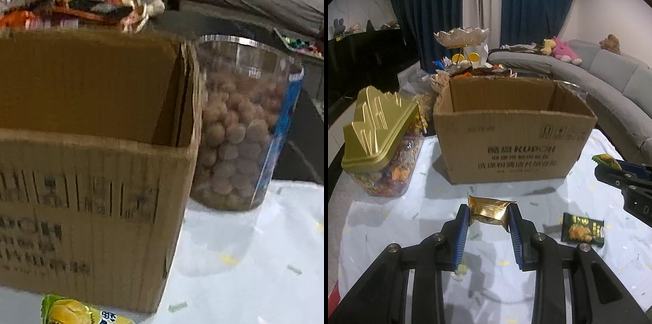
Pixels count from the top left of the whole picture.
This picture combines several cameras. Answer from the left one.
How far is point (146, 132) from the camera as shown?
0.316m

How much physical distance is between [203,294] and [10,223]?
158 mm

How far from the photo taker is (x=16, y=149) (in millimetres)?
155

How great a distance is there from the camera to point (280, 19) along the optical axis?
5.399 feet

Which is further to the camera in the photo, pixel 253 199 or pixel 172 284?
pixel 253 199

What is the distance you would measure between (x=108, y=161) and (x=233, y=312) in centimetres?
17.2

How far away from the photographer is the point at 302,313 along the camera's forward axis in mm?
264

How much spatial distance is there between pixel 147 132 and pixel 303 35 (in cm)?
166.2

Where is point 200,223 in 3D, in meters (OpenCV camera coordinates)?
(0.035, 0.054, 0.326)

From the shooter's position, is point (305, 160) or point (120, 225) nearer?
point (120, 225)

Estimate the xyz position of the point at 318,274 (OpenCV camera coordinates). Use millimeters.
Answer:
(146, 92, 298)

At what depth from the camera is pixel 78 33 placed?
0.265 m

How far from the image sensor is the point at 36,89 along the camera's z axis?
0.296 metres

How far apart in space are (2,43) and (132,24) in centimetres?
20.2

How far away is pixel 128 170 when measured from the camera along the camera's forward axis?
0.517ft

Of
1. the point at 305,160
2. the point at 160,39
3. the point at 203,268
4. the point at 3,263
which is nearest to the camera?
the point at 3,263

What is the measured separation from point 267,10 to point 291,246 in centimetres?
160.7

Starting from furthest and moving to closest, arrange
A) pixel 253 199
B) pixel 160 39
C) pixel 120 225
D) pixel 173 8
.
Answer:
1. pixel 173 8
2. pixel 253 199
3. pixel 160 39
4. pixel 120 225

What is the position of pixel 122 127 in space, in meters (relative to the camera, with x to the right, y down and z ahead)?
(-0.034, -0.031, 0.314)

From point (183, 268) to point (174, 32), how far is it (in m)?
0.605

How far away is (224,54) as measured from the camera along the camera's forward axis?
335 mm

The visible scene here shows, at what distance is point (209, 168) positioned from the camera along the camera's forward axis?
32.7cm

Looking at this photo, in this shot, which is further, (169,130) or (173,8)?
(173,8)
